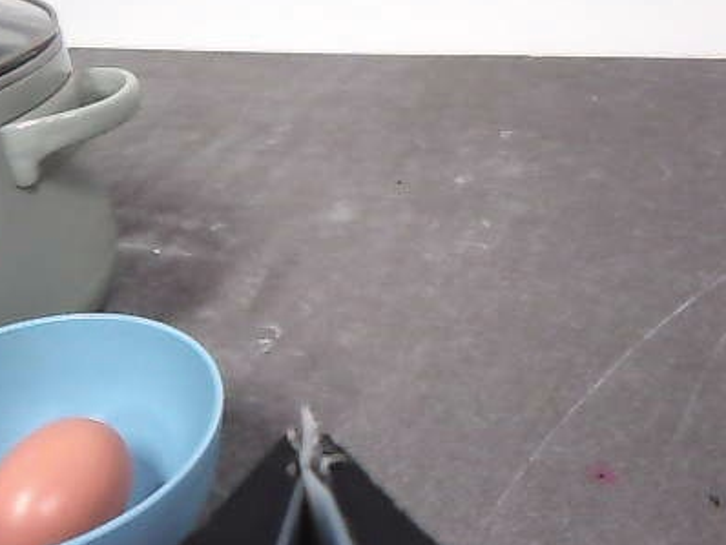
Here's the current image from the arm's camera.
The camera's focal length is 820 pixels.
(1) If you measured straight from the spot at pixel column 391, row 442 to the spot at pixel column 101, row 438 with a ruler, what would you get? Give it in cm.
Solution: 11.1 centimetres
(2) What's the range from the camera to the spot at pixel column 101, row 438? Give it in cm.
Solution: 27.0 centimetres
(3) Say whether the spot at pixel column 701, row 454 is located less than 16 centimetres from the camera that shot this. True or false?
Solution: false
